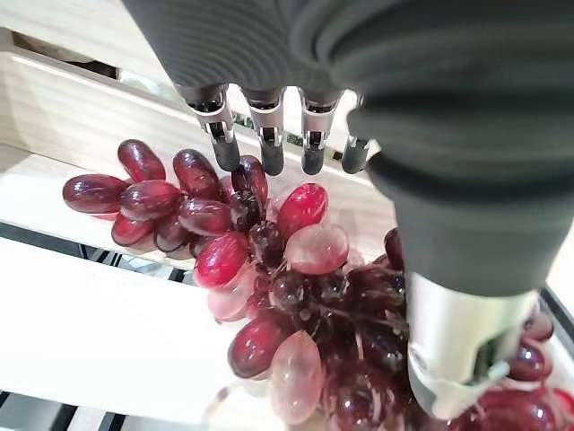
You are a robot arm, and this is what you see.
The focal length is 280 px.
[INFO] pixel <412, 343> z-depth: 7.7 cm
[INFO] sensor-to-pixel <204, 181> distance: 17.8 cm
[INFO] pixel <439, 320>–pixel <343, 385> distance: 5.5 cm
